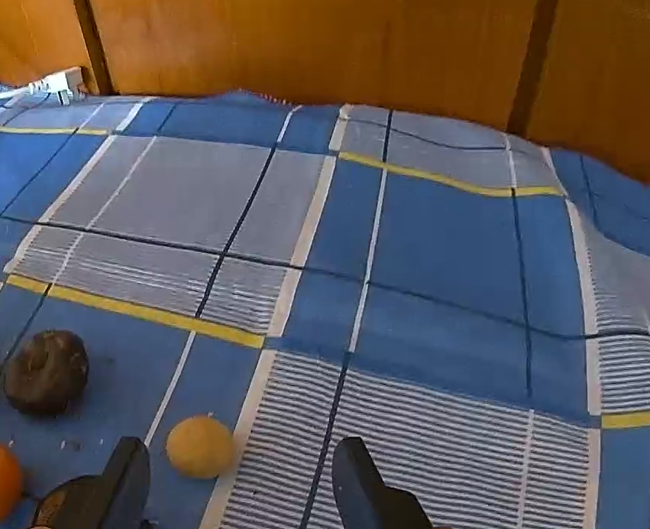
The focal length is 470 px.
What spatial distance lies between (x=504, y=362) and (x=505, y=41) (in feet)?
0.824

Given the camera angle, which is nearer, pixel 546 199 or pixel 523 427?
pixel 523 427

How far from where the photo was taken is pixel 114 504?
0.079 metres

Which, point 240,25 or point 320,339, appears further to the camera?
point 240,25

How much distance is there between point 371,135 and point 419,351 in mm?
180

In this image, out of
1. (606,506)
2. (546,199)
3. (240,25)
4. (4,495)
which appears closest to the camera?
(4,495)

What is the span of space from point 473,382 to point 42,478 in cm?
20.6

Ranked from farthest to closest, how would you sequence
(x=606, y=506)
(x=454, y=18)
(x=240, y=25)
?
(x=240, y=25) > (x=454, y=18) > (x=606, y=506)

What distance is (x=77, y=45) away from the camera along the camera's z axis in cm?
37.1

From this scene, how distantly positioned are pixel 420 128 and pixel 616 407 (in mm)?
244

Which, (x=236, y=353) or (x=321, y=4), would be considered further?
(x=321, y=4)

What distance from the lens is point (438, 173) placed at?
318mm

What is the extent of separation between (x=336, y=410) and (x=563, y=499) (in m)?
0.118

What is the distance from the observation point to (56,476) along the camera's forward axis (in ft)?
0.543

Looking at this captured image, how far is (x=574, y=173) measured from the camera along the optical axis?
0.341 metres

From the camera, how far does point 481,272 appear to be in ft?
0.853

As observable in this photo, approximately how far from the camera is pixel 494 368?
21.9 centimetres

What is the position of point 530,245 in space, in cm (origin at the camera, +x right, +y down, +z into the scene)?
(13.0, -1.5, 27.6)

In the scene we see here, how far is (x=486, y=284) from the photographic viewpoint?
0.835 ft

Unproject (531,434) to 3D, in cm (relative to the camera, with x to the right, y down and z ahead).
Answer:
(10.1, 7.5, 19.7)

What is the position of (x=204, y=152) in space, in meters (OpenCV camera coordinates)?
(-0.083, -0.081, 0.320)

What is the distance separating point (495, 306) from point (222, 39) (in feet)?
0.980

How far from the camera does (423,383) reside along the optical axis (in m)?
0.211
